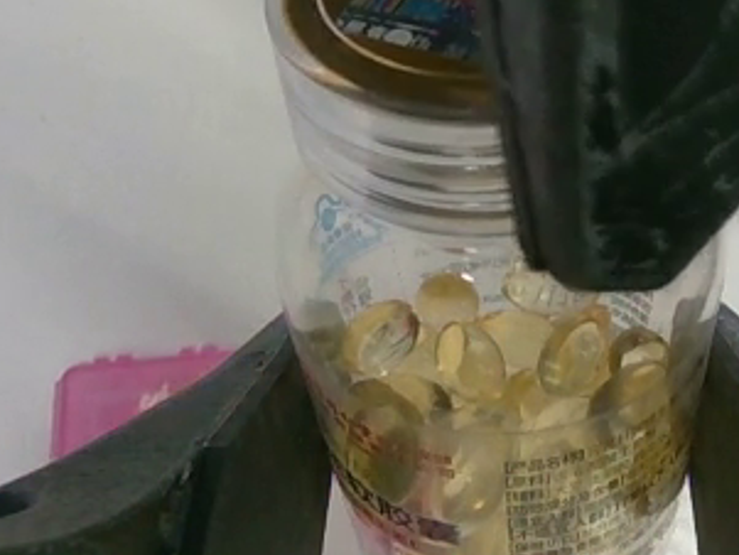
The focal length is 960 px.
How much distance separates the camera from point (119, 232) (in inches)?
9.95

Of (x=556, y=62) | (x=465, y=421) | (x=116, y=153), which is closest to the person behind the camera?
(x=556, y=62)

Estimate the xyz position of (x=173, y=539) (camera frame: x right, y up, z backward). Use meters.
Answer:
(-0.015, -0.020, -0.079)

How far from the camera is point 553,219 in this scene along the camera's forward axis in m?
0.060

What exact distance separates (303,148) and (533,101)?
35mm

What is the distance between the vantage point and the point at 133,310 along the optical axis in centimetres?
24.5

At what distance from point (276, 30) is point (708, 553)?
87 millimetres

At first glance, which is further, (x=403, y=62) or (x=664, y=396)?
(x=664, y=396)

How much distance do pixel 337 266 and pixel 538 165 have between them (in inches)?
1.53

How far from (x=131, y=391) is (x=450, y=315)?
139 mm

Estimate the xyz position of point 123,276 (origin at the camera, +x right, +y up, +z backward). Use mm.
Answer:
(-59, 1, -248)

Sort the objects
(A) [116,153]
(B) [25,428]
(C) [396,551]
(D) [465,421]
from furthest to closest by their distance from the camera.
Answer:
(A) [116,153], (B) [25,428], (C) [396,551], (D) [465,421]

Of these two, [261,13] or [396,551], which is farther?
[261,13]

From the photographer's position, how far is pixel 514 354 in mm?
90

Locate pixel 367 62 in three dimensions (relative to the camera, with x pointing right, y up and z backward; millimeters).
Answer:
(0, 17, -75)

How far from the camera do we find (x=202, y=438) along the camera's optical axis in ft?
0.315

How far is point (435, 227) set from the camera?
0.081 meters

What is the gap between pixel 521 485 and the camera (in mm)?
101

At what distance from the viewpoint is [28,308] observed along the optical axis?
0.810 ft

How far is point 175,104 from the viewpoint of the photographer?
0.870ft

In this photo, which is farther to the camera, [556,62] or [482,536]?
[482,536]

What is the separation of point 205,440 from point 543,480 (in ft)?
0.113
